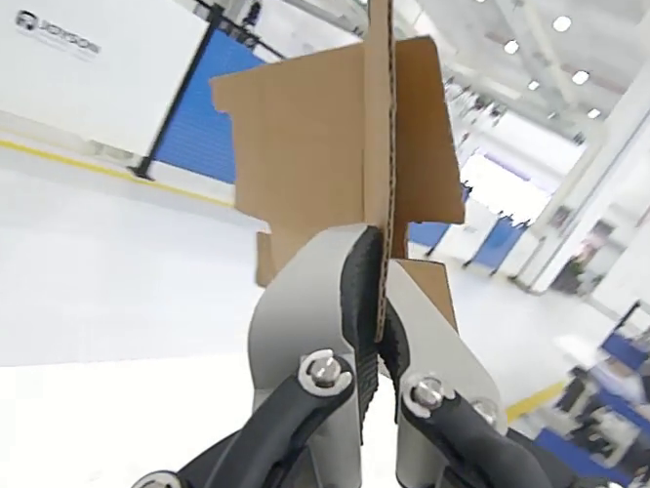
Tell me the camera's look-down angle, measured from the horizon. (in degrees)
Roughly 13 degrees.

